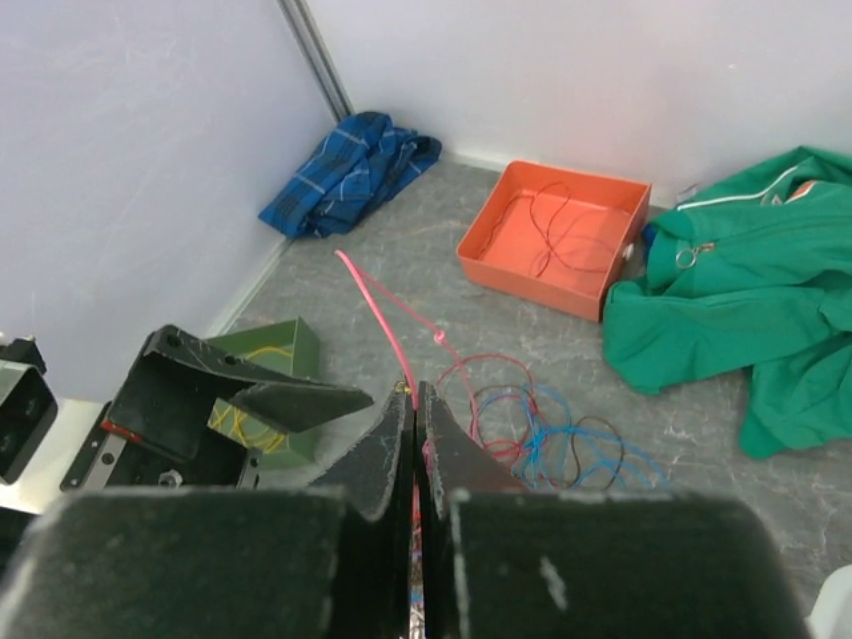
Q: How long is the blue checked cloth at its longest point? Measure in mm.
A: ~257 millimeters
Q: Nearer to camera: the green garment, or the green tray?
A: The green garment
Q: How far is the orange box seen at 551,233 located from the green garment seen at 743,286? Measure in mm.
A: ~273 millimeters
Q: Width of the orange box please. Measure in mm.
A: ~206 millimeters
